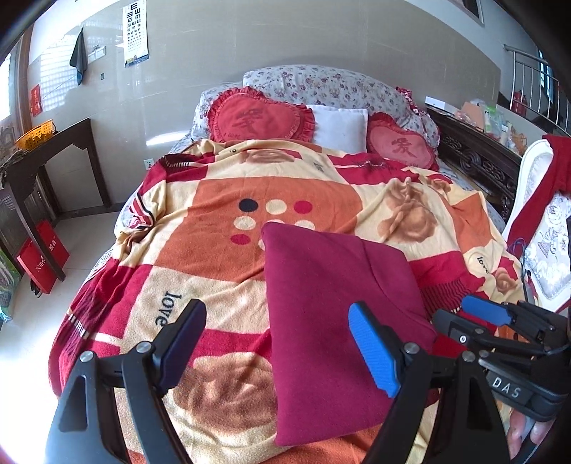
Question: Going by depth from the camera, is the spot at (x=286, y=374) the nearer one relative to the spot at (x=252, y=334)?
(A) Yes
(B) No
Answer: A

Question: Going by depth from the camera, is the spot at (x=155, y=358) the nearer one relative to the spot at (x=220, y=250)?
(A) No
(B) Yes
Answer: B

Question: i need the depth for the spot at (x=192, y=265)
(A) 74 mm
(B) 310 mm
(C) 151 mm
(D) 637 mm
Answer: B

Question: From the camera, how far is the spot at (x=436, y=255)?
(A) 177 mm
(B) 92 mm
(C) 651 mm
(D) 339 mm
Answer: D

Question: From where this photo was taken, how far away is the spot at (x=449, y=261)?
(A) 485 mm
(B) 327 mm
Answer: B

